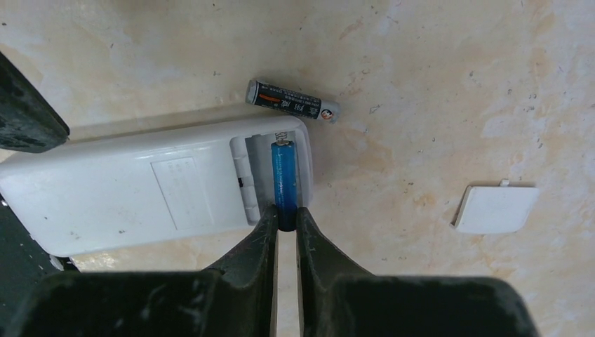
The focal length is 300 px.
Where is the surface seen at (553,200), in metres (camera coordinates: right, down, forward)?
(0.171, 0.020, 0.200)

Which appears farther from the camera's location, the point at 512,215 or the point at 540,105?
the point at 512,215

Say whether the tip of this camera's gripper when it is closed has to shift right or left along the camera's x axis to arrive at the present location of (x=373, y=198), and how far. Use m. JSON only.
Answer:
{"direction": "right", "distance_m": 0.048}

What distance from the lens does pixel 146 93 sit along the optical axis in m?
0.130

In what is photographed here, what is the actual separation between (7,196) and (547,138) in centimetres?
27.2

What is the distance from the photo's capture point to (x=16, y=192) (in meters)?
0.126

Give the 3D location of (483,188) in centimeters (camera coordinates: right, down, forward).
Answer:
(11.1, 1.1, 18.0)

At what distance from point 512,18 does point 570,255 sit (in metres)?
0.204

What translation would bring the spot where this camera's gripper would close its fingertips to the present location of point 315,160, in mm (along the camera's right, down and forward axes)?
(13, -26, 9)

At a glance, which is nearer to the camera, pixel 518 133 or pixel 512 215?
pixel 518 133

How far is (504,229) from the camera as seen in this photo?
0.198 metres

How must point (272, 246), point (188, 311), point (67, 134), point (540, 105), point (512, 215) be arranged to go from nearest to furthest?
point (188, 311) → point (67, 134) → point (272, 246) → point (540, 105) → point (512, 215)

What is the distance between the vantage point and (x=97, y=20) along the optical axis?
0.374 feet

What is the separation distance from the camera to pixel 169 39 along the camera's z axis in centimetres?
12.1

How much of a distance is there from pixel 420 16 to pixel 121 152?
0.456ft

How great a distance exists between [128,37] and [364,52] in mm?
98

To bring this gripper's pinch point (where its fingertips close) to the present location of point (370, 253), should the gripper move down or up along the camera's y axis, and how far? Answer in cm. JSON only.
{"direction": "down", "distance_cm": 3.4}

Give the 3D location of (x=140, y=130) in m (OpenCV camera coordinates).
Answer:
(-0.072, -0.018, 0.138)

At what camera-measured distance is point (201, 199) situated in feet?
0.460

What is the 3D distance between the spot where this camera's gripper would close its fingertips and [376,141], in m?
0.058

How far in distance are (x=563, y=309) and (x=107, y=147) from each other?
382mm

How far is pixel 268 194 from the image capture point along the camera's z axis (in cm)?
15.0

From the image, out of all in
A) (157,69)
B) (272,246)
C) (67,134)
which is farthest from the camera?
(157,69)

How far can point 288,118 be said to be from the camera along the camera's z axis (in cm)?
13.5

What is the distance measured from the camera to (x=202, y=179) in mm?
135

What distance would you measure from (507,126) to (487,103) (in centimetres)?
2.2

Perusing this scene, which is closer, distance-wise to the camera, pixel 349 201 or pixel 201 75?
pixel 201 75
